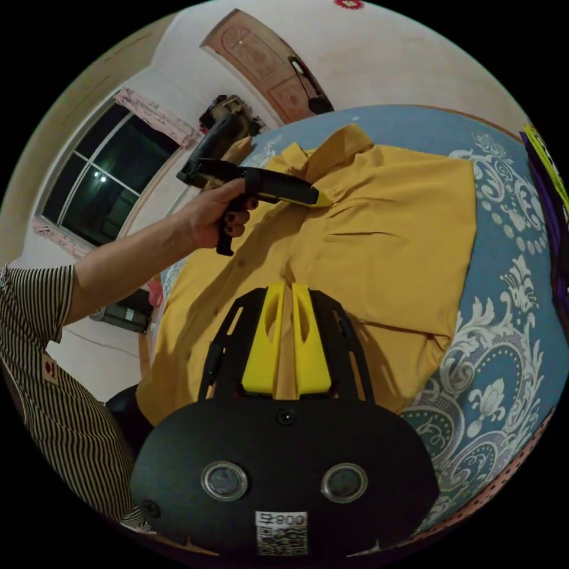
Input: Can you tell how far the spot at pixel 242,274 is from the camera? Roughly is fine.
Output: 37 cm
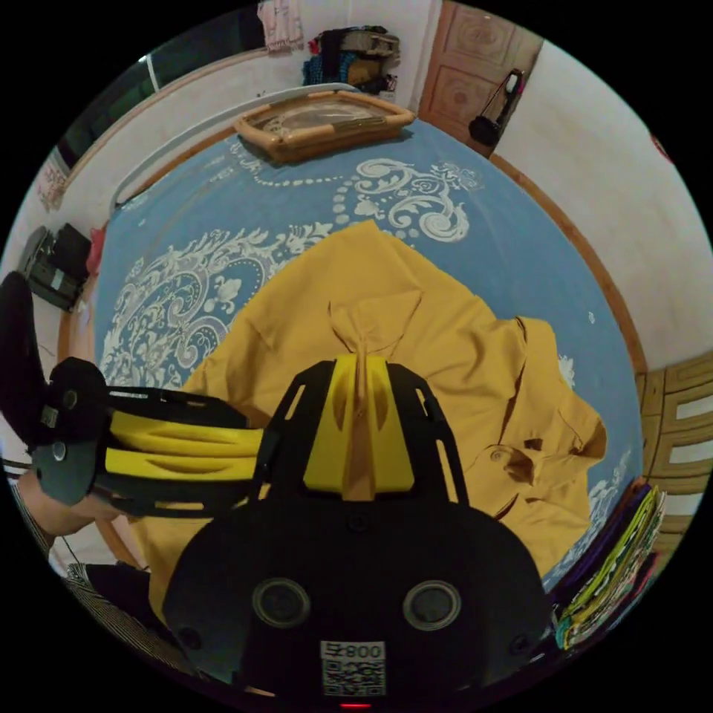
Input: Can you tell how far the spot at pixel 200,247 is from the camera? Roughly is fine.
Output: 31 cm
